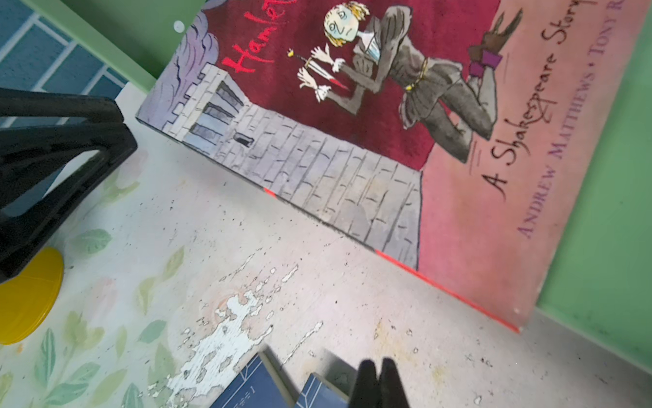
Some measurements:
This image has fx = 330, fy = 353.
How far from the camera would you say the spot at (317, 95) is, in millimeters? Its depth is about 136 mm.
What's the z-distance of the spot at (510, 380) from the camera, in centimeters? It's roughly 18.4 cm from the lens.
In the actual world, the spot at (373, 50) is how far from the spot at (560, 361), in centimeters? I get 18.9 cm.
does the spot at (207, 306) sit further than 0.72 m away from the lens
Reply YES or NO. NO
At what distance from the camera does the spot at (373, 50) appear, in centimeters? It's roughly 12.9 cm from the lens.
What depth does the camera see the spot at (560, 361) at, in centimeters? About 17.6 cm from the camera.
